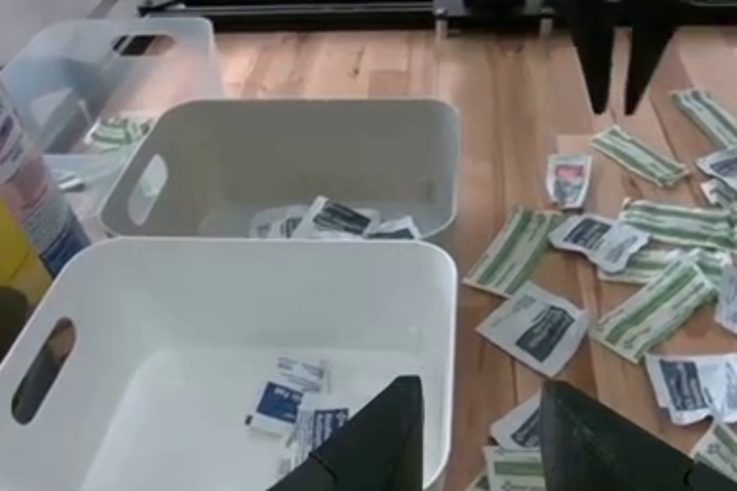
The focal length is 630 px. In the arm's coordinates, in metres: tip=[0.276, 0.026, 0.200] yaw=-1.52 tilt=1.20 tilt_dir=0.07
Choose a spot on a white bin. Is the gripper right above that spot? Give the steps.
White bin: pixel (239, 156)
Where the gripper would land: below the picture
Error right in the picture ≈ -0.153 m
Error up in the picture ≈ 0.332 m
Picture right, in the arm's axes = (cos(yaw), sin(yaw)) = (cos(-1.52), sin(-1.52)) = (0.051, -0.999)
Picture up, in the arm's axes = (-sin(yaw), cos(yaw)) = (0.999, 0.051)
Move = error right * picture right + error up * picture up = -0.153 * (0.051, -0.999) + 0.332 * (0.999, 0.051) = (0.324, 0.170) m
Goal = tip + move = (0.276, 0.026) + (0.324, 0.170) = (0.600, 0.196) m
Length of the move = sqrt(0.324^2 + 0.170^2) = 0.366 m
Lined up (within 0.02 m)? 0.366 >= 0.02, so no
